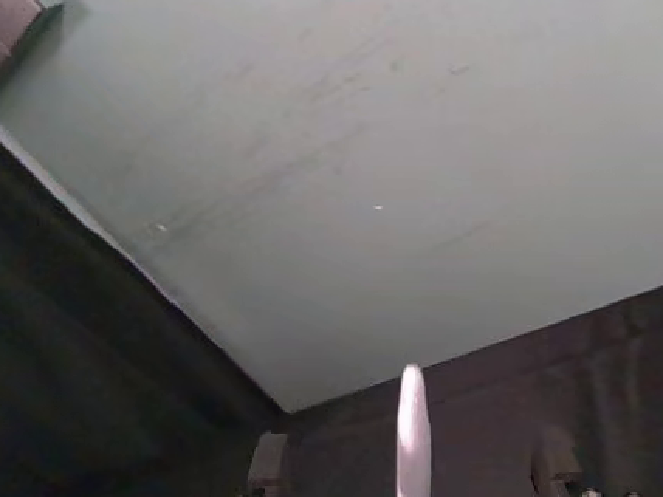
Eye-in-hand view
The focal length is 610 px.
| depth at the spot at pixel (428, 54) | 25.7 inches |
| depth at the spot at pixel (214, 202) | 34.2 inches |
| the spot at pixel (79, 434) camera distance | 37.1 inches |
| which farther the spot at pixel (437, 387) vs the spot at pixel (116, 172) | the spot at pixel (116, 172) |
